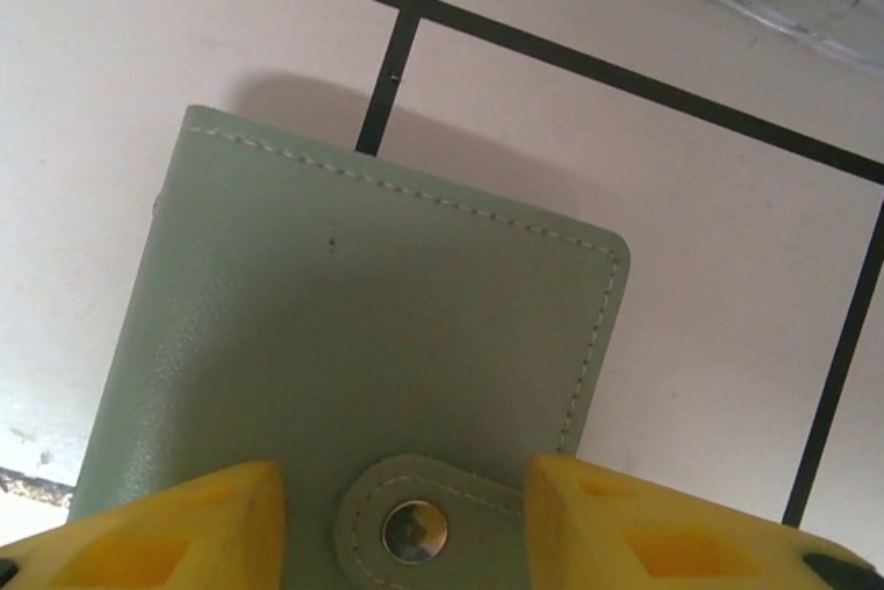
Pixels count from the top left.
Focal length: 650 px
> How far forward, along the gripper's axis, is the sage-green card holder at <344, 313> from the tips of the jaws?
0.4in
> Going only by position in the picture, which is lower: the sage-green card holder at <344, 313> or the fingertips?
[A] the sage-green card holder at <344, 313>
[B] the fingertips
[B] the fingertips
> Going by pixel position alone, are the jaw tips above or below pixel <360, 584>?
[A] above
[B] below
[A] above
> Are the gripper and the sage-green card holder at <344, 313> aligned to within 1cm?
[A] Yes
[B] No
[B] No
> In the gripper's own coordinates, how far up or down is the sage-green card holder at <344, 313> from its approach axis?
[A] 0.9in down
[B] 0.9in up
[B] 0.9in up
